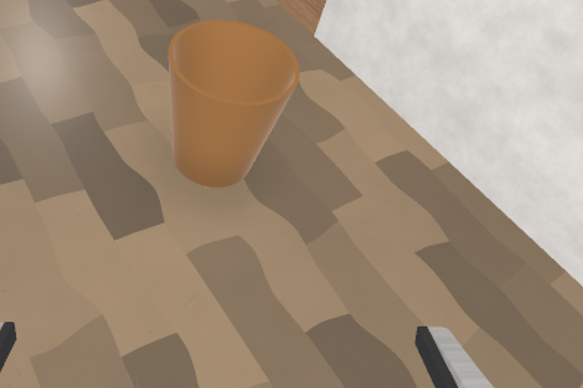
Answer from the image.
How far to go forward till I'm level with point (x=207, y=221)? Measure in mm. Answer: 271 millimeters
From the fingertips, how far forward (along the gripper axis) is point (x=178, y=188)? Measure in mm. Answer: 293 millimeters
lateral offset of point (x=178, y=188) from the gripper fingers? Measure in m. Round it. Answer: 0.03 meters left
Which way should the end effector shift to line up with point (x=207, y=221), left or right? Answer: left
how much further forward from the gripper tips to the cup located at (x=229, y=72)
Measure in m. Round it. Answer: 0.34 meters
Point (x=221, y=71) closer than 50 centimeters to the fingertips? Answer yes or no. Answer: yes
